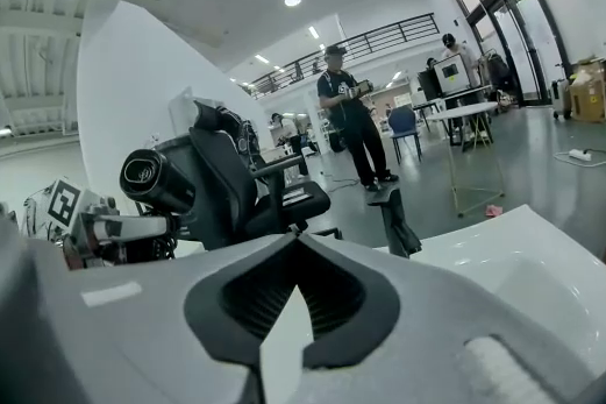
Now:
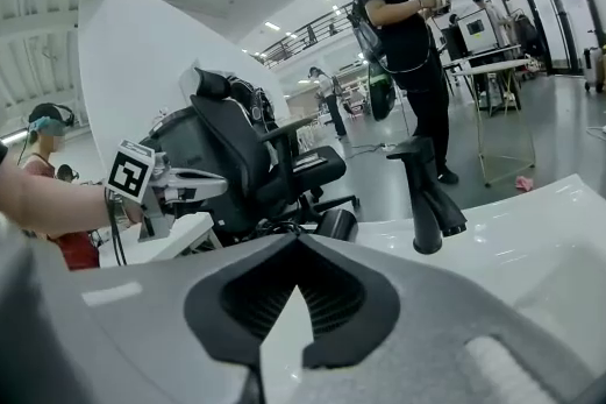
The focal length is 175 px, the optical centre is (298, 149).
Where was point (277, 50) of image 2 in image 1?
[265, 83]
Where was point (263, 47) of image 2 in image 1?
[252, 78]
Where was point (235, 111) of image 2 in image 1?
[226, 143]
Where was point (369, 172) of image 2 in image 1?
[350, 206]
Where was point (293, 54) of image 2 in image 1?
[280, 87]
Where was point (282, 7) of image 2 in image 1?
[273, 42]
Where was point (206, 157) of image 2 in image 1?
[197, 187]
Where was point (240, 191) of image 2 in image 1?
[228, 222]
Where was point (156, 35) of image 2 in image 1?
[152, 57]
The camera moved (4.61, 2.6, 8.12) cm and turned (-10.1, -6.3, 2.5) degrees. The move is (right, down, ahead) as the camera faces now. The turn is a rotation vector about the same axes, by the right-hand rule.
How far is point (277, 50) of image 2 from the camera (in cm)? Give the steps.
Same point in image 1: (265, 83)
Lens distortion: too large to triangulate
Estimated depth ≈ 571.9 cm
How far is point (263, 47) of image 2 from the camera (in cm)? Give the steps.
Same point in image 1: (252, 78)
Lens distortion: too large to triangulate
Estimated depth ≈ 587.4 cm
